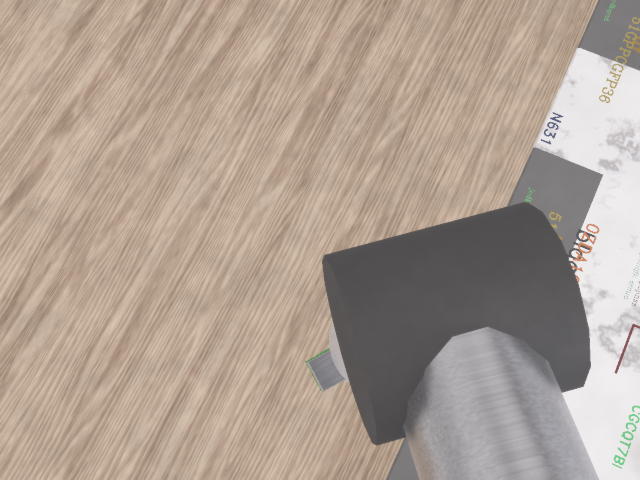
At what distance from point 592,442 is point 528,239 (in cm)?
54.0

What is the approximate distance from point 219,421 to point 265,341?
6.77 inches

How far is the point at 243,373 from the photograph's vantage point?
1.81m

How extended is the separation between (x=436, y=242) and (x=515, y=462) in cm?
9.1

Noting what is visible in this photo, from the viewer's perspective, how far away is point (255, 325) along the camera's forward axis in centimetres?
184.9

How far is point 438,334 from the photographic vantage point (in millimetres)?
352

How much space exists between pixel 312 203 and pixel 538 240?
158.2cm

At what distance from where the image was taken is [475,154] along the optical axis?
6.496 feet

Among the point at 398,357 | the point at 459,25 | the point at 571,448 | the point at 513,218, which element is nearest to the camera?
the point at 571,448

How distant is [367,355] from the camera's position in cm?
35.0

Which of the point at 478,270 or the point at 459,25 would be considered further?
the point at 459,25

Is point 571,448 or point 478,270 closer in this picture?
point 571,448

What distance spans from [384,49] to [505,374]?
179.5cm

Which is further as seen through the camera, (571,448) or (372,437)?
(372,437)

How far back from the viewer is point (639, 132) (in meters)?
0.96

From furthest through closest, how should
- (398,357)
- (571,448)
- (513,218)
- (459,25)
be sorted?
(459,25) > (513,218) > (398,357) > (571,448)

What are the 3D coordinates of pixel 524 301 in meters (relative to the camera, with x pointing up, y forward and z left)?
(-0.023, 0.355, -0.075)

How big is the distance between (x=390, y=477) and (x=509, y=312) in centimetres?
51.8

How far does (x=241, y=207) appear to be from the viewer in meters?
1.94

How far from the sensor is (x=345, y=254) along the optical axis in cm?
38.0

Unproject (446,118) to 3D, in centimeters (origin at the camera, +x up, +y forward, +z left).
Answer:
(25.2, 201.2, -26.2)

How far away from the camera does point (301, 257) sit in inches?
74.79

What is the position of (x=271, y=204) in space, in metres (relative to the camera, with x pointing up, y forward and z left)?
(0.071, 1.943, 0.097)
